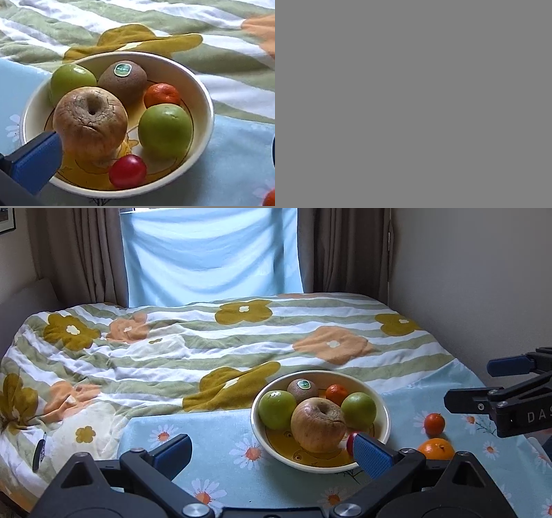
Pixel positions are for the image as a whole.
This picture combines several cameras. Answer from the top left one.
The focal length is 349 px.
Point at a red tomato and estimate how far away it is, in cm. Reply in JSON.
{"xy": [127, 171], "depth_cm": 29.7}
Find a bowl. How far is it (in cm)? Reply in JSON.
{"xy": [203, 134], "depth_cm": 32.7}
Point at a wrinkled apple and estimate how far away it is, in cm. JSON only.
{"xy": [90, 123], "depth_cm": 29.9}
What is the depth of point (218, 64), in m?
0.724
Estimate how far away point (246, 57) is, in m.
0.732
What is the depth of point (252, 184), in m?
0.314
